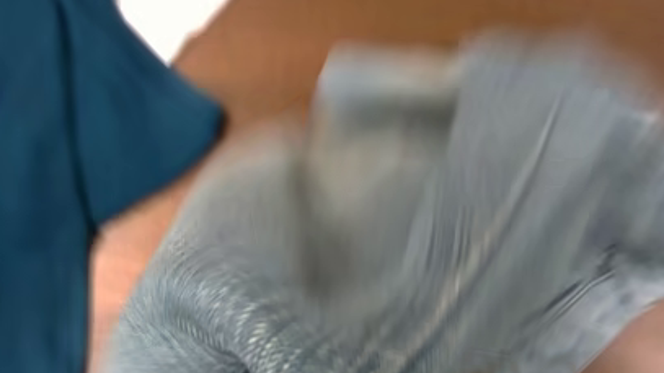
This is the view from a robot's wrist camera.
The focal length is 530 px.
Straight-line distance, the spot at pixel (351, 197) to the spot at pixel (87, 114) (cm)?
19.9 cm
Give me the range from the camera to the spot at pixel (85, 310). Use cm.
35.4 cm
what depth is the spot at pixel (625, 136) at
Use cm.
37.3 cm
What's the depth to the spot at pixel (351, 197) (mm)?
378 mm
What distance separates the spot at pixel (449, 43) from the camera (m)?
0.437 m
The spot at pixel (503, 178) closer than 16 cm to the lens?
no
